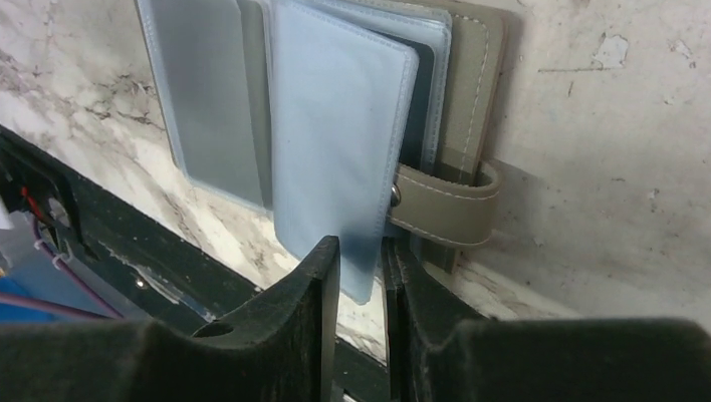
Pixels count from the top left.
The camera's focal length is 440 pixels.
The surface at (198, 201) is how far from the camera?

About 24.7cm

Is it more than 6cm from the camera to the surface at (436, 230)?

Yes

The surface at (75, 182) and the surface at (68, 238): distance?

About 9.3cm

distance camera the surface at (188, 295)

About 32.4cm

